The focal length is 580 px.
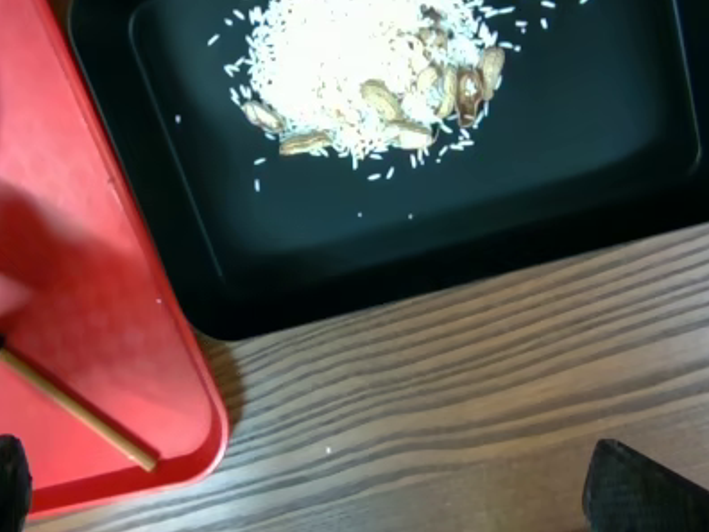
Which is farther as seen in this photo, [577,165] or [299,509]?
[299,509]

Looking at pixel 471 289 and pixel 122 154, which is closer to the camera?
pixel 122 154

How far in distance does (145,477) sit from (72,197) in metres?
0.18

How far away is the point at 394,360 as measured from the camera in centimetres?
33.1

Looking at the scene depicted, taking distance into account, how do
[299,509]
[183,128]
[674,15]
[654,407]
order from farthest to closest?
1. [299,509]
2. [654,407]
3. [183,128]
4. [674,15]

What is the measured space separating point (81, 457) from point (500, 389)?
0.896 feet

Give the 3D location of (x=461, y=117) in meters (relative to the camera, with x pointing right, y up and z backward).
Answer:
(0.050, 0.071, -0.281)

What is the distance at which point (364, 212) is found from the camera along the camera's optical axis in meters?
0.30

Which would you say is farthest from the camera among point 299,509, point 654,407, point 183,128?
point 299,509

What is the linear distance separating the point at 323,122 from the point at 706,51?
17.1 centimetres

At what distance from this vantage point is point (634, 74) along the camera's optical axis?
27.2cm

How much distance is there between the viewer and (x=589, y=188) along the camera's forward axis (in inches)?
11.42

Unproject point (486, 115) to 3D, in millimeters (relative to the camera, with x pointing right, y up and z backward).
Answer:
(62, 72, -283)

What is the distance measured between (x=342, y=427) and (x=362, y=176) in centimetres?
15.0

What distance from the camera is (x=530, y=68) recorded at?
10.81 inches

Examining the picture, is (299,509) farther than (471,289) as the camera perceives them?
Yes

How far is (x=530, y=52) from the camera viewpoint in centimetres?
27.2

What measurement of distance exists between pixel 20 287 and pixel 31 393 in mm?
74

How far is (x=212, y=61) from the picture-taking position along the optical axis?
288 mm

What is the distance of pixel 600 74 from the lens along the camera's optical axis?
0.896ft

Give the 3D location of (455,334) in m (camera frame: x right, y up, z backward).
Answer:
(0.054, -0.037, -0.323)

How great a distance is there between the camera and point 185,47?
28.7cm
